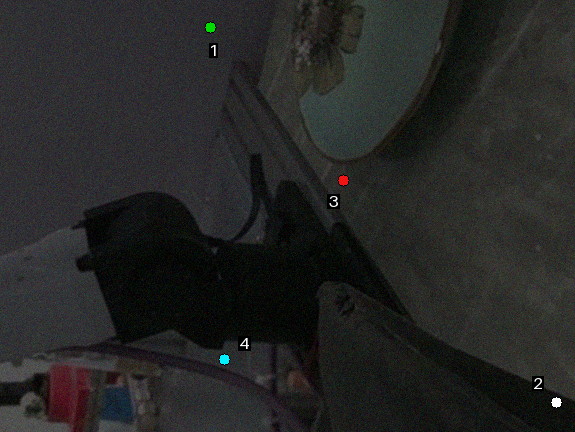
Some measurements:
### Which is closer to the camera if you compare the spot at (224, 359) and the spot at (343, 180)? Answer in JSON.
{"answer": "spot at (343, 180)"}

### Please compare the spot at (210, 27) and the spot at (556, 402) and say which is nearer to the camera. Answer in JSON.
{"answer": "spot at (556, 402)"}

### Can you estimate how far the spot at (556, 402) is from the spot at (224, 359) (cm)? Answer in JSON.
{"answer_cm": 58.6}

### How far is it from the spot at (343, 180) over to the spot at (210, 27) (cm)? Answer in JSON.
{"answer_cm": 27.2}

